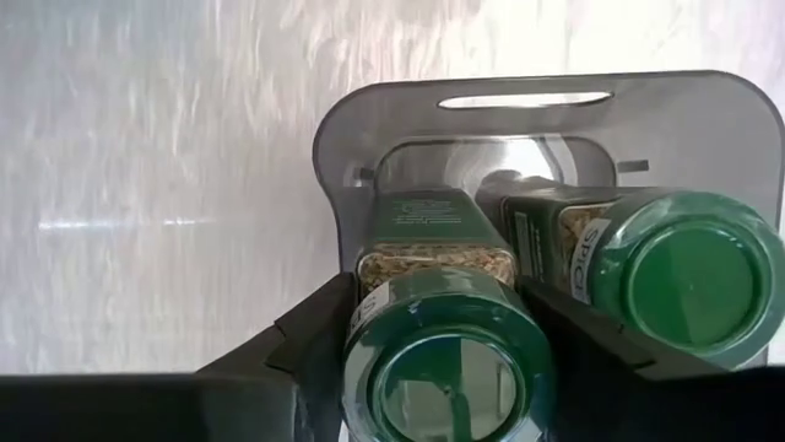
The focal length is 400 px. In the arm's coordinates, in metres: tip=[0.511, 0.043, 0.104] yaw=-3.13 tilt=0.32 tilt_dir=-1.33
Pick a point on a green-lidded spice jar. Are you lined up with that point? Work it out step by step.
Green-lidded spice jar: pixel (444, 356)
Where the gripper would land: (432, 290)
Offset right in the picture: about 0.002 m
Offset up in the picture: about -0.005 m
Picture right, in the arm's axes = (cos(yaw), sin(yaw)) = (cos(-3.13), sin(-3.13)) = (-1.000, -0.012)
Picture up, in the arm's axes = (-sin(yaw), cos(yaw)) = (0.012, -1.000)
Move = offset right * picture right + offset up * picture up = 0.002 * (-1.000, -0.012) + (-0.005) * (0.012, -1.000) = (-0.002, 0.005) m
New position = tip + move = (0.511, 0.043) + (-0.002, 0.005) = (0.509, 0.048) m
Length of the move = sqrt((-0.002)^2 + 0.005^2) = 0.005 m
Lined up (within 0.02 m)? 0.005 < 0.02, so yes
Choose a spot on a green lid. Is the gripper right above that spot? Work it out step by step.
Green lid: pixel (422, 281)
Where the gripper would land: (432, 290)
Offset right in the picture: about -0.002 m
Offset up in the picture: about 0.008 m
Picture right, in the arm's axes = (cos(yaw), sin(yaw)) = (cos(-3.13), sin(-3.13)) = (-1.000, -0.012)
Picture up, in the arm's axes = (-sin(yaw), cos(yaw)) = (0.012, -1.000)
Move = offset right * picture right + offset up * picture up = -0.002 * (-1.000, -0.012) + 0.008 * (0.012, -1.000) = (0.002, -0.008) m
New position = tip + move = (0.511, 0.043) + (0.002, -0.008) = (0.513, 0.035) m
Length of the move = sqrt(0.002^2 + (-0.008)^2) = 0.008 m
Lined up (within 0.02 m)? 0.008 < 0.02, so yes
